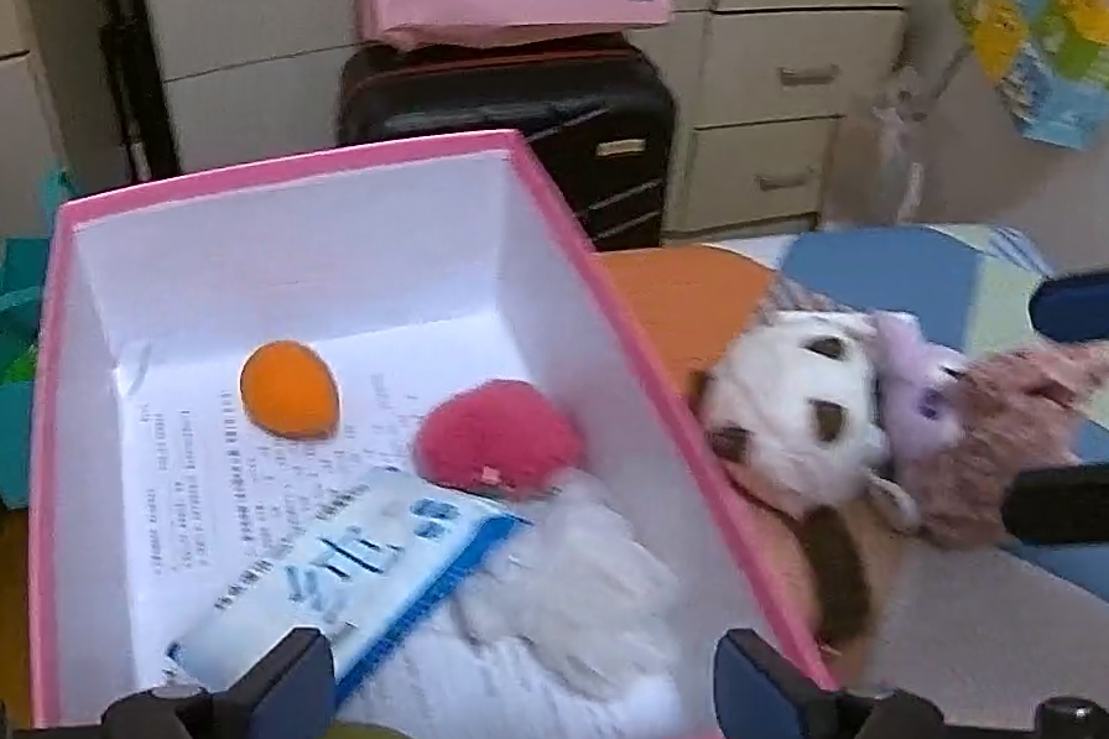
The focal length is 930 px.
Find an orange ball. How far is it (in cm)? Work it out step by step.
Location: (289, 393)
Edges: (285, 339), (292, 439)
Apparent size = √((292 − 285)² + (439 − 339)²) = 100 px
True size ≈ 4.4 cm
Distance from the camera = focal length × true size / apparent size = 930 × 4.4 / 100 = 40.9 cm
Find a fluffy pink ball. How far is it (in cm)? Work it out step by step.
Location: (499, 442)
Edges: (420, 424), (586, 451)
Apparent size = √((586 − 420)² + (451 − 424)²) = 168 px
True size ≈ 6.9 cm
Distance from the camera = focal length × true size / apparent size = 930 × 6.9 / 168 = 38.2 cm
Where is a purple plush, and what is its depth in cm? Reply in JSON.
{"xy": [920, 386], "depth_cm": 40.3}
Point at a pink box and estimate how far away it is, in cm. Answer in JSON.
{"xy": [43, 535], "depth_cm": 25.0}
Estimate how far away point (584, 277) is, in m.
0.342
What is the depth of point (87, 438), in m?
0.330
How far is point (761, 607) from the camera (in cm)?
25.2
